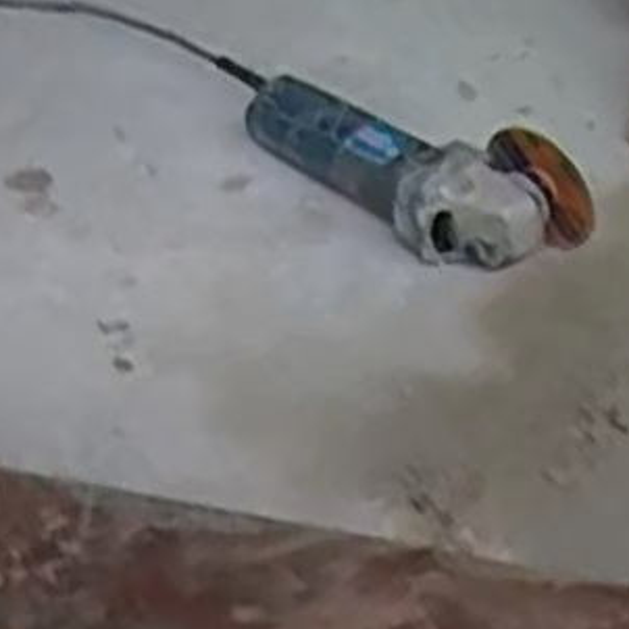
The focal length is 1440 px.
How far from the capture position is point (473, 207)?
0.95m

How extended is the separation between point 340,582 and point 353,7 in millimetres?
704

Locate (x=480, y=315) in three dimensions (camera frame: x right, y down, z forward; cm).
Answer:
(10.9, 0.0, 95.3)

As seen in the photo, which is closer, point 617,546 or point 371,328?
point 617,546

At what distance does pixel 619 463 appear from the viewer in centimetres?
85.8

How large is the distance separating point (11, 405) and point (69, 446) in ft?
0.16

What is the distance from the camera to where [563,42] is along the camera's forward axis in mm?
1224

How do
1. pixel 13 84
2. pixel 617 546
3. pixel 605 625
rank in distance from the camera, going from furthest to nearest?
pixel 13 84, pixel 617 546, pixel 605 625

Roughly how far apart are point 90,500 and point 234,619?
0.10 metres

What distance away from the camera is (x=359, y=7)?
1253 mm

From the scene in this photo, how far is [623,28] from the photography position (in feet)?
4.04

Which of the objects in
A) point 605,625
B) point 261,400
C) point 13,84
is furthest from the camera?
point 13,84

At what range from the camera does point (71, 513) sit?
2.285 feet

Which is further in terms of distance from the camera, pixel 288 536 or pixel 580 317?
pixel 580 317

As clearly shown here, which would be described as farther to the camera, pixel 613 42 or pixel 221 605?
pixel 613 42

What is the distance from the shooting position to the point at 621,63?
119.3 cm

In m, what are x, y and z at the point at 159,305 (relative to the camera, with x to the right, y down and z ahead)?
(-0.103, -0.006, 0.954)

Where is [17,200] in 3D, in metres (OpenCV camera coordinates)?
(-0.217, -0.083, 1.045)

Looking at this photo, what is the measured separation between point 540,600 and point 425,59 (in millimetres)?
652

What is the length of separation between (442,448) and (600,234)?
23.5cm

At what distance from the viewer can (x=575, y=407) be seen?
89.5 cm

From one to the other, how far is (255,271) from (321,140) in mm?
110

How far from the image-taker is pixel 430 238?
957mm
